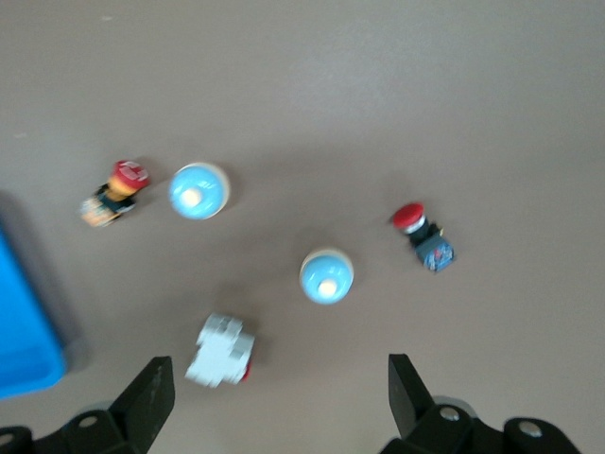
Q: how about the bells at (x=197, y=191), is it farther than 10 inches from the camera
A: yes
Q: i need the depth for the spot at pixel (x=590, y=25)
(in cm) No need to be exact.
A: About 37 centimeters.
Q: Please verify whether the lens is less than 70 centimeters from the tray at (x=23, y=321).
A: yes
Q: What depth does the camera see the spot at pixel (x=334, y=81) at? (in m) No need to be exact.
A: Roughly 0.39 meters.
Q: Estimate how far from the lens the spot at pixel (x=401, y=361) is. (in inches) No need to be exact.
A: Depth: 5 inches.
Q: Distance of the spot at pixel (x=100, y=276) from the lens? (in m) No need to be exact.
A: Looks like 0.46 meters.
